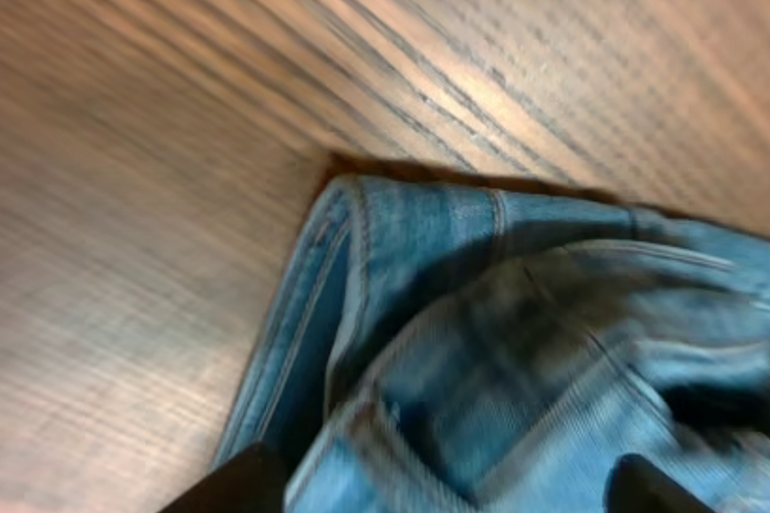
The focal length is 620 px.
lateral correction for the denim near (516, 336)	Right
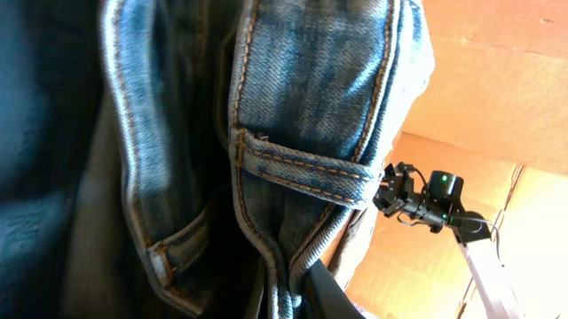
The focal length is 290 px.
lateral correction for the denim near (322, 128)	Right
